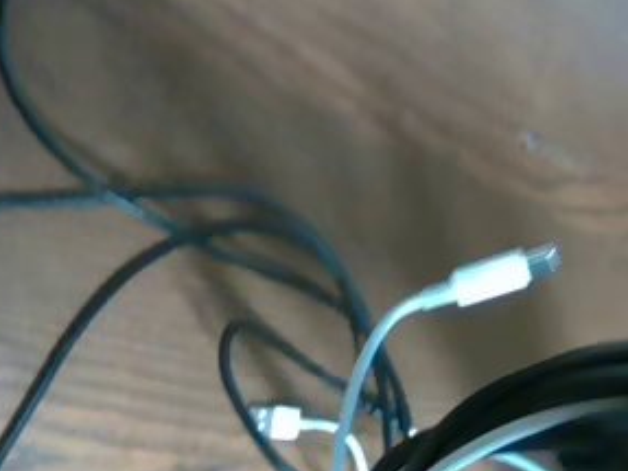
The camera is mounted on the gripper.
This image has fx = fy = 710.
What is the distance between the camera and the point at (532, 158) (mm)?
approximately 488 mm
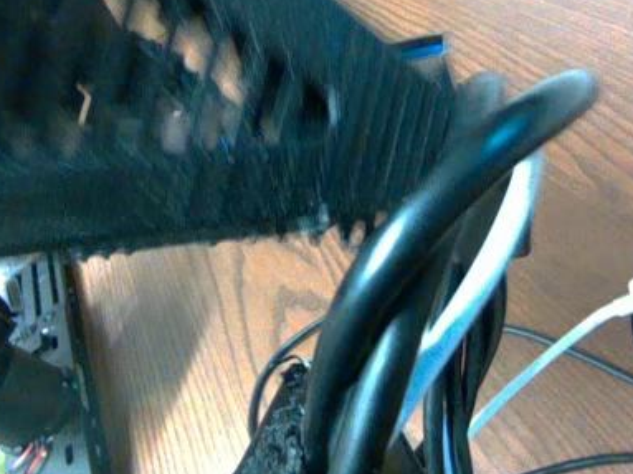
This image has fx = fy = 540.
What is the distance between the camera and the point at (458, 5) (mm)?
approximately 553 mm
